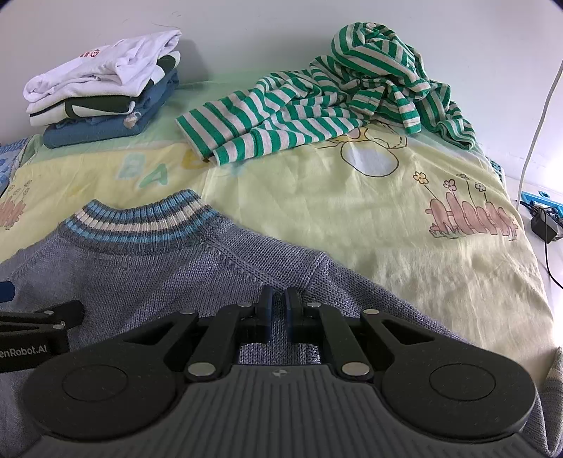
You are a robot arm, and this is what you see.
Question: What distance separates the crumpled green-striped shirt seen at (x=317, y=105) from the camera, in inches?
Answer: 12 in.

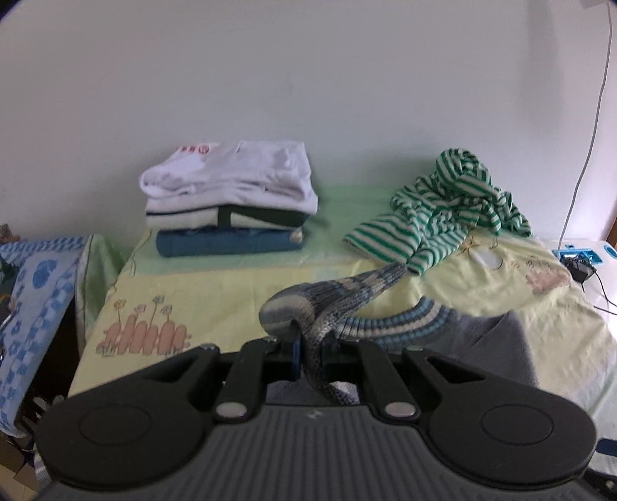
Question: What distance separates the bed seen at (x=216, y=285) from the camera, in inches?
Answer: 14 in.

